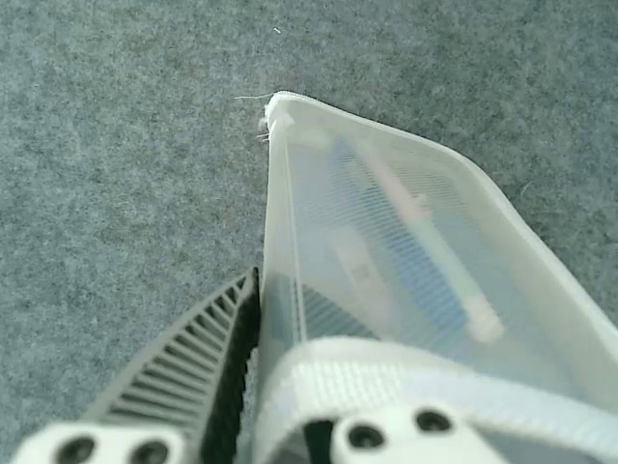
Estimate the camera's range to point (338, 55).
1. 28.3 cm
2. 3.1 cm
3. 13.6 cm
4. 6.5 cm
1
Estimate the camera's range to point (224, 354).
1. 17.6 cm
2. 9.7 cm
2
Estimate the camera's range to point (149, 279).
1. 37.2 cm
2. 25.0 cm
2
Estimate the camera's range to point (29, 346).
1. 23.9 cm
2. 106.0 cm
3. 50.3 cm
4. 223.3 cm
1
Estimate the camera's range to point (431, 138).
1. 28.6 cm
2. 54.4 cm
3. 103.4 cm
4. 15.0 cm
1
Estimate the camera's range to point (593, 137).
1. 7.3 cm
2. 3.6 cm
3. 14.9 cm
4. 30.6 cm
4
